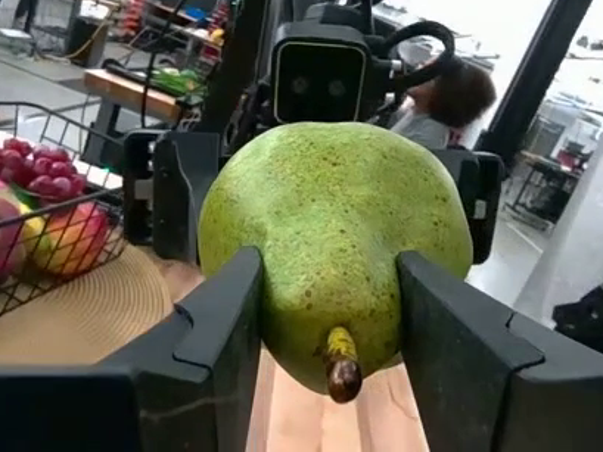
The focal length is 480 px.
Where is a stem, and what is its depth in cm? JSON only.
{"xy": [342, 370], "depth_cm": 8.5}
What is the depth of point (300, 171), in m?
0.117
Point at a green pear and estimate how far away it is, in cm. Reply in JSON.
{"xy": [333, 195], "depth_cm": 11.3}
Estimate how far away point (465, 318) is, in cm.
7.2
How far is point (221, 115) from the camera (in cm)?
56.7
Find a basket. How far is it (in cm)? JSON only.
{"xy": [9, 258], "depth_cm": 35.5}
